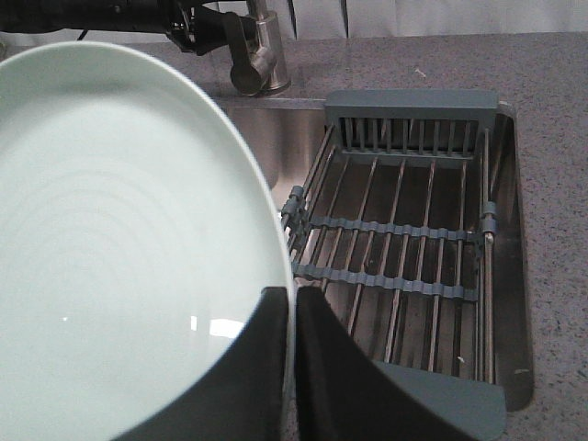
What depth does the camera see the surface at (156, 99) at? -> approximately 15.2 centimeters
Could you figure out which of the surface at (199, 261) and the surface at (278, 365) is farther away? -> the surface at (199, 261)
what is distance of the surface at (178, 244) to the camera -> approximately 15.3 centimeters
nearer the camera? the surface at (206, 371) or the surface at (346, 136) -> the surface at (206, 371)
